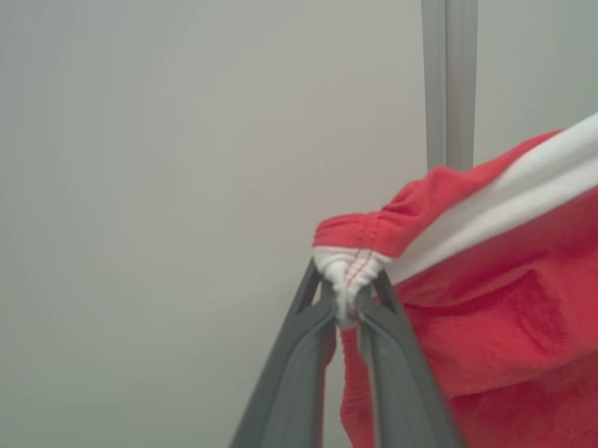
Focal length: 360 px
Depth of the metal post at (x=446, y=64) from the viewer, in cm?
Depth: 31.3 centimetres.
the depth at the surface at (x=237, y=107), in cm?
It's about 27.6 centimetres away.
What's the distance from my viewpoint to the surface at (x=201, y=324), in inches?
That's 13.6 inches.
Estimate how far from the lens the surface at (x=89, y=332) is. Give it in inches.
Its depth is about 12.5 inches.
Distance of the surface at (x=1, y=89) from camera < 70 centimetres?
yep
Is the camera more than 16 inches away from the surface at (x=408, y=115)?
nope
